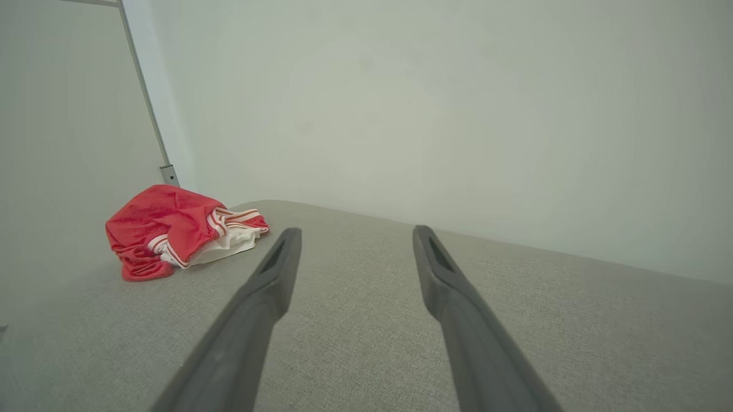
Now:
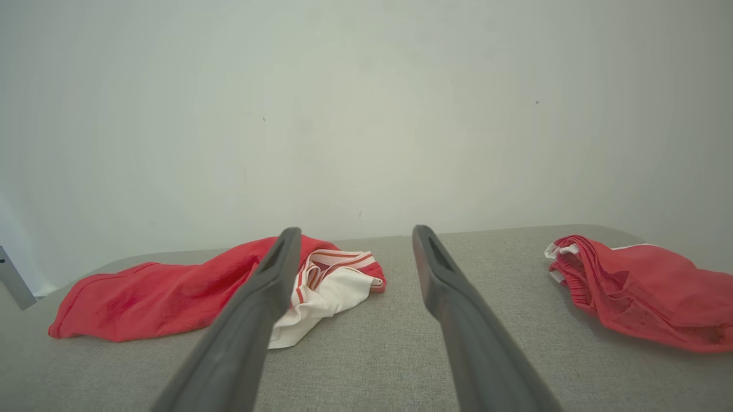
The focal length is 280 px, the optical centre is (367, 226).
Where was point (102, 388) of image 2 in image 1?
hidden
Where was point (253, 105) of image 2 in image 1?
[421, 55]
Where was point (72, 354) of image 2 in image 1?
[216, 292]
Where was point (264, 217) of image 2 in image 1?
[399, 186]
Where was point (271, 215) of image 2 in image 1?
[407, 185]
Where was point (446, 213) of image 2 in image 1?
[647, 231]
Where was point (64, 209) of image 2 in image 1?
[224, 143]
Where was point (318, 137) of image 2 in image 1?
[491, 101]
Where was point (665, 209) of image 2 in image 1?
out of view
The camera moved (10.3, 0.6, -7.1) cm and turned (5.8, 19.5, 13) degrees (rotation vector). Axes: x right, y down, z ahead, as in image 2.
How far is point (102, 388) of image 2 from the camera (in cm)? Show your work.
Same point in image 1: hidden, so can't triangulate
Depth by eye ≈ 27.2 cm
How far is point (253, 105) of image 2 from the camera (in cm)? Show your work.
Same point in image 1: (421, 55)
Lens distortion: small
Corrected for the turn = (421, 55) rotated by (-5.8, -19.5, -13) degrees = (290, 93)
Parallax in x = 290 - 253 = 37 px
Pixels from centre = 290 - 367 = -77 px
Depth = (focal length * move right - pixels from centre * move ahead) / parallax = (280 * 10.3 - (-77) * (-7.1)) / 37 = (2884 - 546.7) / 37 = 2337.3 / 37 = 63.2 cm
